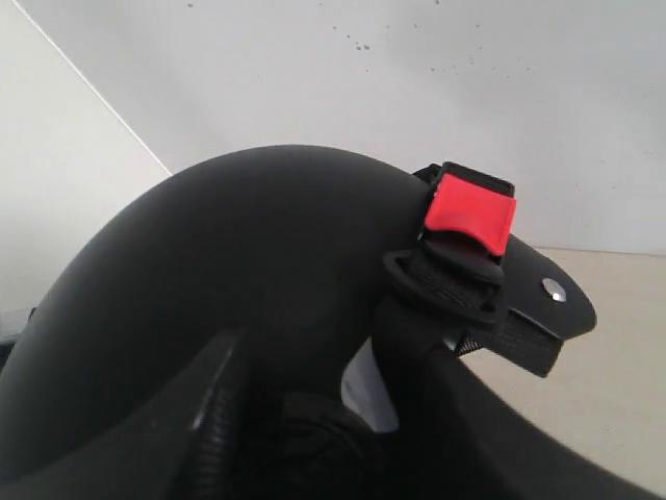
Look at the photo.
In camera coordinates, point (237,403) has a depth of 9 centimetres.
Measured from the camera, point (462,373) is 9 centimetres away.
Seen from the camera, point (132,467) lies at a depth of 6 centimetres.
